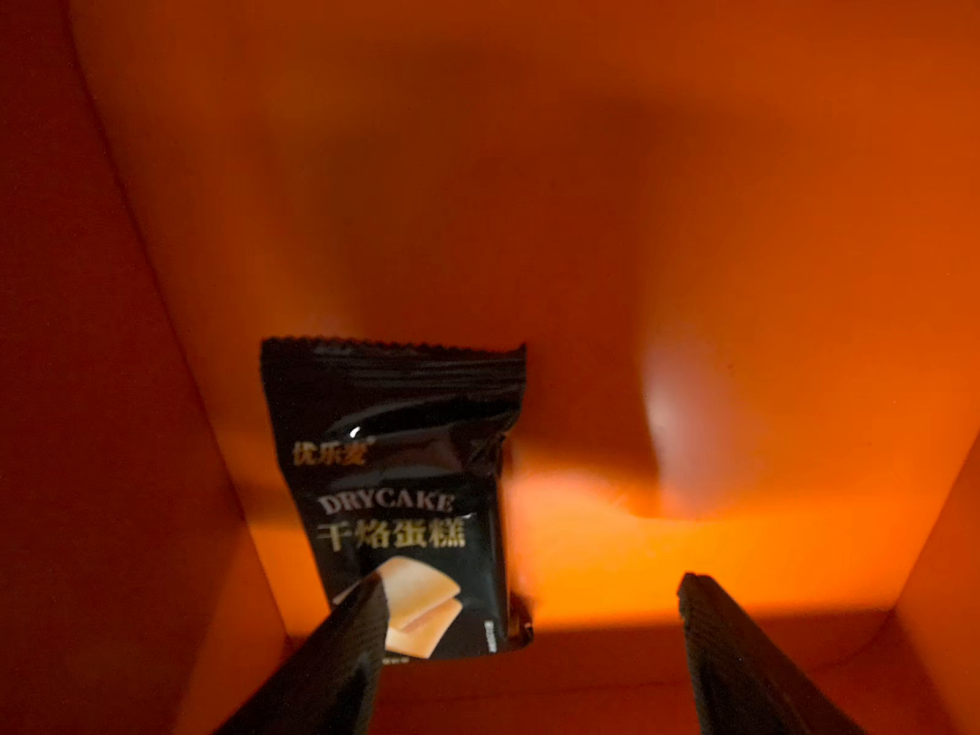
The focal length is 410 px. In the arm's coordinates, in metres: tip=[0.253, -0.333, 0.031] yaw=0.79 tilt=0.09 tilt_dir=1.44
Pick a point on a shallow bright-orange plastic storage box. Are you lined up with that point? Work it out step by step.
Shallow bright-orange plastic storage box: pixel (47, 381)
Going straight down, the gripper lands at: (530, 541)
Gap right in the picture ≈ -0.069 m
Gap up in the picture ≈ 0.060 m
Picture right, in the arm's axes = (cos(yaw), sin(yaw)) = (cos(0.79), sin(0.79)) = (0.704, 0.710)
Picture up, in the arm's axes = (-sin(yaw), cos(yaw)) = (-0.710, 0.704)
Move = gap right × picture right + gap up × picture up = -0.069 × (0.704, 0.710) + 0.060 × (-0.710, 0.704) = (-0.091, -0.007) m
Goal = tip + move = (0.253, -0.333) + (-0.091, -0.007) = (0.162, -0.340) m
Distance to move = √((-0.091)² + (-0.007)²) = 0.091 m
Lined up (within 0.02 m)? 0.091 ≥ 0.02, so no
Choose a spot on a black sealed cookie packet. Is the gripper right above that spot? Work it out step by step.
Black sealed cookie packet: pixel (396, 485)
Going straight down, the gripper lands at: (530, 541)
Gap right in the picture ≈ -0.027 m
Gap up in the picture ≈ 0.031 m
Picture right, in the arm's axes = (cos(yaw), sin(yaw)) = (cos(0.79), sin(0.79)) = (0.704, 0.710)
Picture up, in the arm's axes = (-sin(yaw), cos(yaw)) = (-0.710, 0.704)
Move = gap right × picture right + gap up × picture up = -0.027 × (0.704, 0.710) + 0.031 × (-0.710, 0.704) = (-0.041, 0.003) m
Goal = tip + move = (0.253, -0.333) + (-0.041, 0.003) = (0.212, -0.330) m
Distance to move = √((-0.041)² + 0.003²) = 0.041 m
Lined up (within 0.02 m)? 0.041 ≥ 0.02, so no
